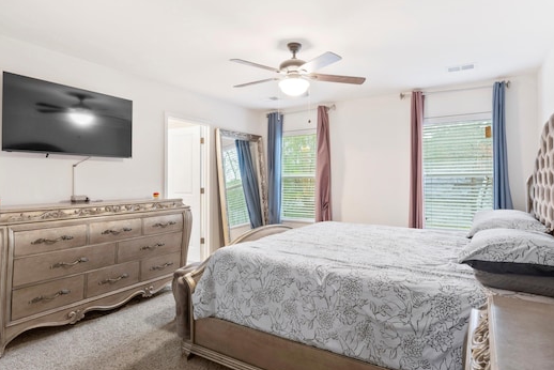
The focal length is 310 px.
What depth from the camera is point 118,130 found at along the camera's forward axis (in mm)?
3532

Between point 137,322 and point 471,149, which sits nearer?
point 137,322

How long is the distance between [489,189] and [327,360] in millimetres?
3379

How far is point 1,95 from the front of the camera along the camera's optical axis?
280cm

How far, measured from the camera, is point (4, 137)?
270 cm

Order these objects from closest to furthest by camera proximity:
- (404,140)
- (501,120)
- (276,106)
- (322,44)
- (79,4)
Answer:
1. (79,4)
2. (322,44)
3. (501,120)
4. (404,140)
5. (276,106)

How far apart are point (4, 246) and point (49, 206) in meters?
0.44

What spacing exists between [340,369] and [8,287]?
251 centimetres

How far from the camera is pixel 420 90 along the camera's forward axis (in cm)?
423

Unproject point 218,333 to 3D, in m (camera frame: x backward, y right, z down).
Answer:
(-2.17, -0.40, 1.02)

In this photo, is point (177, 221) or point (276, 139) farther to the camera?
point (276, 139)

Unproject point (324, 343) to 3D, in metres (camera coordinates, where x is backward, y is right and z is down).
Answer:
(-1.75, 0.27, 0.90)

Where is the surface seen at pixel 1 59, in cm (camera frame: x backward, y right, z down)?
(-281, -243, -111)

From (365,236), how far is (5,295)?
2.94m

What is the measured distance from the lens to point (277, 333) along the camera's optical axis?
1.92 meters

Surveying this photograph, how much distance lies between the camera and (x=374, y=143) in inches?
183

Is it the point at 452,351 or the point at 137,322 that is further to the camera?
the point at 137,322

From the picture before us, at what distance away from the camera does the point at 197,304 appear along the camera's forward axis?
2.22 meters

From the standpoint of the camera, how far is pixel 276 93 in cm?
454

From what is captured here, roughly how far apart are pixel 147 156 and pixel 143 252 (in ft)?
4.16

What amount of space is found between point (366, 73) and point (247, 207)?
2.94m

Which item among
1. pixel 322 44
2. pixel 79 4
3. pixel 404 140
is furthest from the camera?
pixel 404 140

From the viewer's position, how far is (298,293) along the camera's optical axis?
1.87 m
